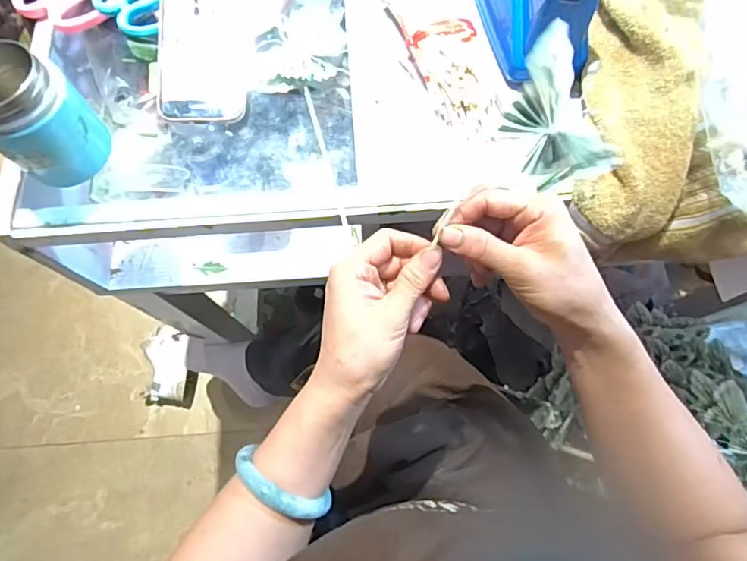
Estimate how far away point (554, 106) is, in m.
0.317
